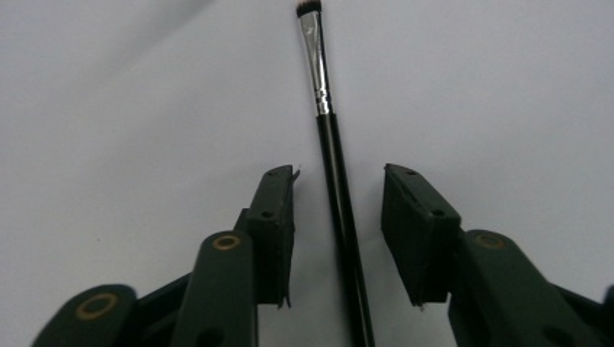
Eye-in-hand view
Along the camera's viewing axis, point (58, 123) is 122 millimeters out.
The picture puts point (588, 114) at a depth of 111 millimeters.
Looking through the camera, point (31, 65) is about 126 millimeters away.
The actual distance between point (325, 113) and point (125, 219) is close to 83 millimeters.
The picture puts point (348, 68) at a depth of 118 millimeters.
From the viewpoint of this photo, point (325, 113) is 114 millimeters away.
